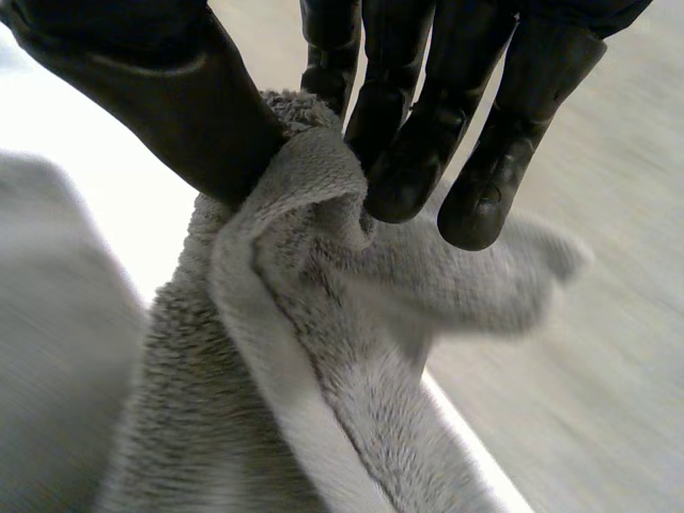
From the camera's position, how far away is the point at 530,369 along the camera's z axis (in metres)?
0.558

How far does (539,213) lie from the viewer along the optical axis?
1.807 ft

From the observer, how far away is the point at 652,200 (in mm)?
493

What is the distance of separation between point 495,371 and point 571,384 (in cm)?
9.3

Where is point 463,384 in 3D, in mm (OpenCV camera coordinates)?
(179, 188, 600)

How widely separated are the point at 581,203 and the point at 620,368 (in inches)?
8.17

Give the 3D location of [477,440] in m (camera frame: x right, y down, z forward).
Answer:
(0.192, 0.259, 0.577)

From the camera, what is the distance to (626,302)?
1.661 feet

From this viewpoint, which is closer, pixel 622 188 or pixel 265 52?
pixel 622 188

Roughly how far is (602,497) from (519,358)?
0.189m

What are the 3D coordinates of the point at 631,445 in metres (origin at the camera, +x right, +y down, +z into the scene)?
(0.355, 0.233, 0.505)

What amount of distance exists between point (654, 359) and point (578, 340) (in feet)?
0.263

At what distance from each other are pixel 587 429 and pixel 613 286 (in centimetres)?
18.3

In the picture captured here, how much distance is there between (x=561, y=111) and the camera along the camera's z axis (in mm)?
538

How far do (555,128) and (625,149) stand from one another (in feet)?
0.276

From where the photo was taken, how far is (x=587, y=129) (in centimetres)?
52.4

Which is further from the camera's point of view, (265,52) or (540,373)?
(265,52)

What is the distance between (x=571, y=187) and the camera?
0.533 m

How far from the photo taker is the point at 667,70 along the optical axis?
0.486m

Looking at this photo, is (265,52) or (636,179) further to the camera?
(265,52)

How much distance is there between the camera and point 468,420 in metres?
0.593
